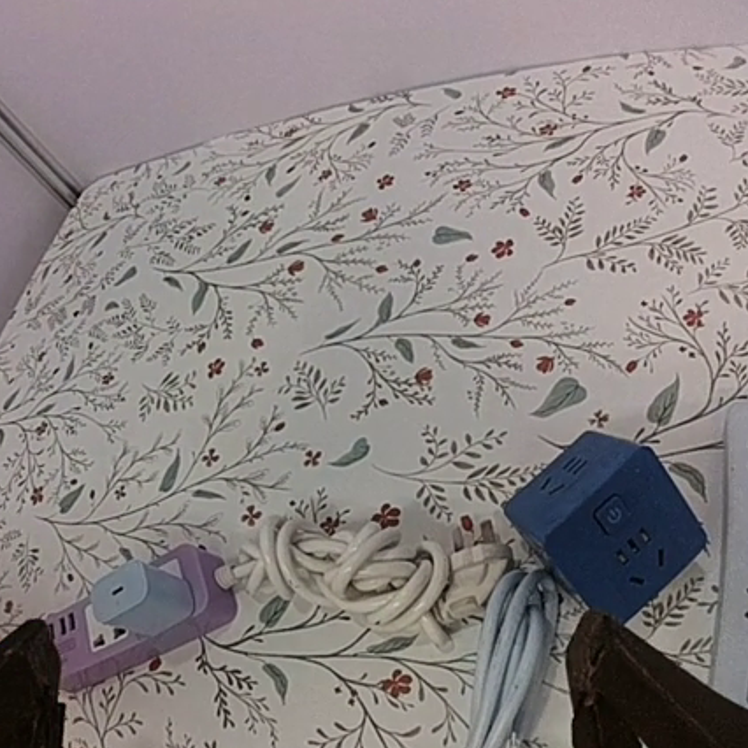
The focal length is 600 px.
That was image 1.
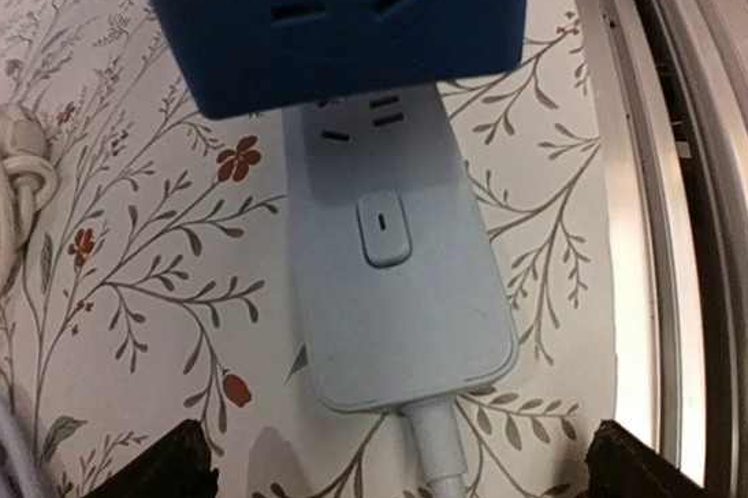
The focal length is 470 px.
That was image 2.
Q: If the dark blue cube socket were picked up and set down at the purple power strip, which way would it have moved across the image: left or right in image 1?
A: left
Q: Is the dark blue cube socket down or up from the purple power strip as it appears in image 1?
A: up
